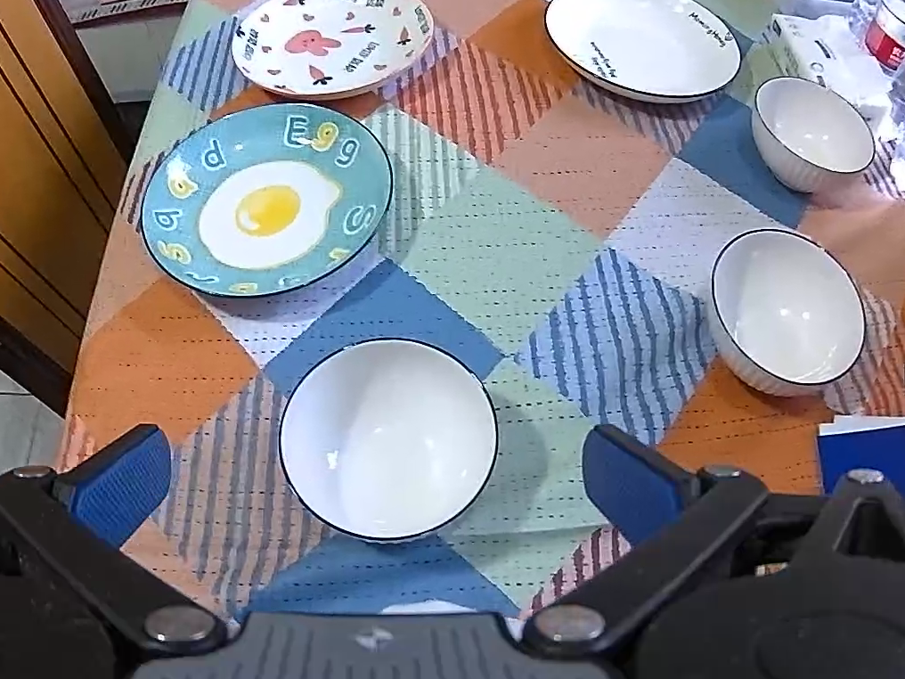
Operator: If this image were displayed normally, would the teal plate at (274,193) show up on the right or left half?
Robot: left
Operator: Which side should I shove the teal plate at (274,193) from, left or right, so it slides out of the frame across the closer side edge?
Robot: right
